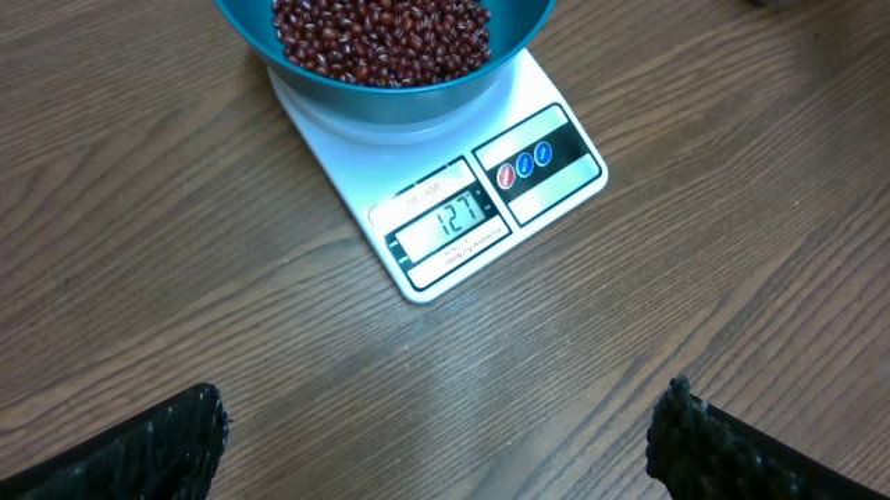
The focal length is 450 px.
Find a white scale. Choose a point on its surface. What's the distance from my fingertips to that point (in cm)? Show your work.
Where the fingertips would meet: pixel (442, 410), depth ≈ 9.5 cm
White scale: pixel (455, 182), depth ≈ 26.8 cm
Ahead = object depth - fingertip depth = 26.8 - 9.5 = 17.3 cm
Right of the fingertips ≈ 0.6 cm
Down from the fingertips ≈ -7.4 cm
Total distance = √(ahead² + right² + down²) = √(17.3² + 0.6² + (-7.4)²) = 18.8 cm
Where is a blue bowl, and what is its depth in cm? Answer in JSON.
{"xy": [391, 106], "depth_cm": 20.5}
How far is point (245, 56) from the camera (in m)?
0.30
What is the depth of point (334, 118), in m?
0.25
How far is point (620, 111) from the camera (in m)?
0.32
